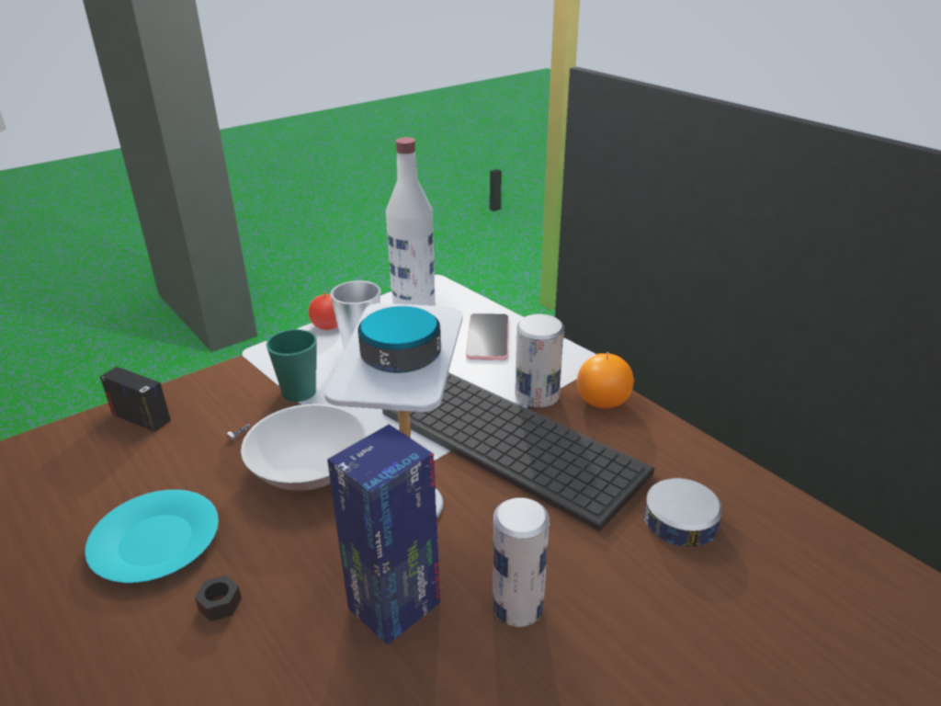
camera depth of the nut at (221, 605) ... 769 mm
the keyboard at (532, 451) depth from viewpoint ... 974 mm
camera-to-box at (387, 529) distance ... 677 mm
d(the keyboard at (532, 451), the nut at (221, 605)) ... 414 mm
